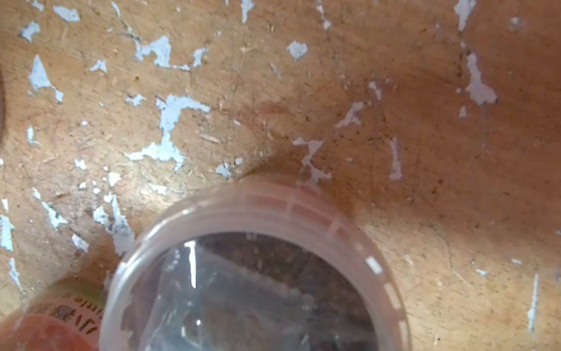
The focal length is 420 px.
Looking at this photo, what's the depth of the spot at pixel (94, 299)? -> ~15.6 centimetres.
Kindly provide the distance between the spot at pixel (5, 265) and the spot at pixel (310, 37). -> ~15.0 centimetres.
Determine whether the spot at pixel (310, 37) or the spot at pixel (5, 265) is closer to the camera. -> The spot at pixel (310, 37).
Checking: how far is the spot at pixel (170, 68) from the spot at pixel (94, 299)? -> ~8.7 centimetres.
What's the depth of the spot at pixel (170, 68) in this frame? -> ~14.3 centimetres.
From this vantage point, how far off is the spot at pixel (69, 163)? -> ~15.4 centimetres.
